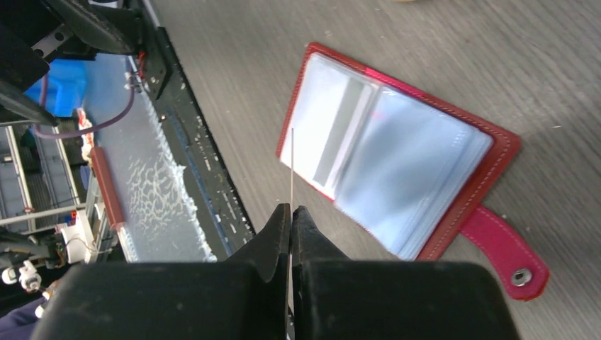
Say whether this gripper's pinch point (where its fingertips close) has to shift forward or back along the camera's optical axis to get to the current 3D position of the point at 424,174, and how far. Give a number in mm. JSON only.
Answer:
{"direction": "forward", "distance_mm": 30}

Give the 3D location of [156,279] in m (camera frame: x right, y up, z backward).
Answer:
(-0.015, -0.011, -0.032)

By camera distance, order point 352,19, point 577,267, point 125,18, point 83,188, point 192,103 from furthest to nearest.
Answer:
point 83,188, point 125,18, point 192,103, point 352,19, point 577,267

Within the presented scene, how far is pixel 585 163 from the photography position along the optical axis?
13.8cm

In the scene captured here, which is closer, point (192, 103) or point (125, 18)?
point (192, 103)

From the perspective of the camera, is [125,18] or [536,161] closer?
[536,161]

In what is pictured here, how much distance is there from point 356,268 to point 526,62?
0.17 metres

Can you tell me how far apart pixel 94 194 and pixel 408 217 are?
87.3 cm

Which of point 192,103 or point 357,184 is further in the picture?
point 192,103

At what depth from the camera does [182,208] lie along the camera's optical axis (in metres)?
0.46

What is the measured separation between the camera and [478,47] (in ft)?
0.52

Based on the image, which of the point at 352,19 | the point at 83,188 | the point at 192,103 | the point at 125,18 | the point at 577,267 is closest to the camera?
the point at 577,267

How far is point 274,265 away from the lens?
0.07 metres

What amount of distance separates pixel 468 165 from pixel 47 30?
0.31 m

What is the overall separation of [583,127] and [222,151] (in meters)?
0.31

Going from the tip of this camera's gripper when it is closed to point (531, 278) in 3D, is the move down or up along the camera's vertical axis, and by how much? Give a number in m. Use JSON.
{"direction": "down", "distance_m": 0.029}

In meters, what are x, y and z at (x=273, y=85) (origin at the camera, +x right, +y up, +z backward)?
(-0.021, 0.080, -0.278)

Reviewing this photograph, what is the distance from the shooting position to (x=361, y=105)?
0.20 meters

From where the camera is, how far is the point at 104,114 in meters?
0.69

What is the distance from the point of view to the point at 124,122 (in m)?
0.59

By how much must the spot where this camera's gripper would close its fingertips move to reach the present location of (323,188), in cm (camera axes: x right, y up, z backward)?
(2.4, 0.7, -9.4)

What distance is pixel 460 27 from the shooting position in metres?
0.16

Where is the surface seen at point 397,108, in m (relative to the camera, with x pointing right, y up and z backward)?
(0.062, 0.040, -0.186)

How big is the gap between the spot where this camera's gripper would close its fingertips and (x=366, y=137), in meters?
0.09

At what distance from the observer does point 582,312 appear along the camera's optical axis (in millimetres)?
148

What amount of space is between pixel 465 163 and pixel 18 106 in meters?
0.25
